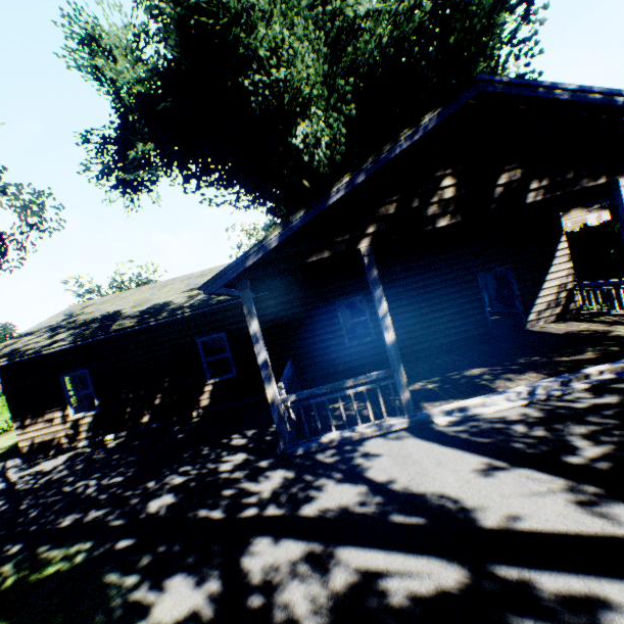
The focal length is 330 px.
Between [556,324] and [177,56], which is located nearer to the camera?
[556,324]

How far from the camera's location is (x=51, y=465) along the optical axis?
406 inches

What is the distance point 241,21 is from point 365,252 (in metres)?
15.2

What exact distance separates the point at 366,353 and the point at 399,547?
7.92m

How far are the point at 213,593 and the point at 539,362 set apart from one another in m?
7.92

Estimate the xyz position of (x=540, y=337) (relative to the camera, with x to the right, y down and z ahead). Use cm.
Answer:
(677, 77, 975)

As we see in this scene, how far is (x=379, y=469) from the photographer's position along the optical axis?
17.1ft

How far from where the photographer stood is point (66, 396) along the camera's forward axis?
37.4 feet

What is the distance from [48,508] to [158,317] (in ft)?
17.3

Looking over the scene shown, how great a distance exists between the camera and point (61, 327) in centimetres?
1239

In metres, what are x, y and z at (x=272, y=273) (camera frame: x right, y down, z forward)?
(-0.78, -0.76, 6.42)

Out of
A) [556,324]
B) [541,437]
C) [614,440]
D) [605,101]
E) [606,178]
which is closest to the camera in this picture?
[614,440]

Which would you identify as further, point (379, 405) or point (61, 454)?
point (61, 454)

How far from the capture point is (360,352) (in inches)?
447

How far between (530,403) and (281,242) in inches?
218

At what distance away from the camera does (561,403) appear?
5.78 m

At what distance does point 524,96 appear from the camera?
5746 millimetres

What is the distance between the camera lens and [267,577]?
364cm

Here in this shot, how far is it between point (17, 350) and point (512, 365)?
14.9m

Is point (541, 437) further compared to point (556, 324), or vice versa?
point (556, 324)

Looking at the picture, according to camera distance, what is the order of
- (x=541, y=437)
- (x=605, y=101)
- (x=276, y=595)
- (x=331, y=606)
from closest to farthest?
1. (x=331, y=606)
2. (x=276, y=595)
3. (x=541, y=437)
4. (x=605, y=101)

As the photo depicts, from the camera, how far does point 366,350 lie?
11354 mm

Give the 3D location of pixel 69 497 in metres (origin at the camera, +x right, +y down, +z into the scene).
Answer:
(-5.47, 4.21, 7.32)
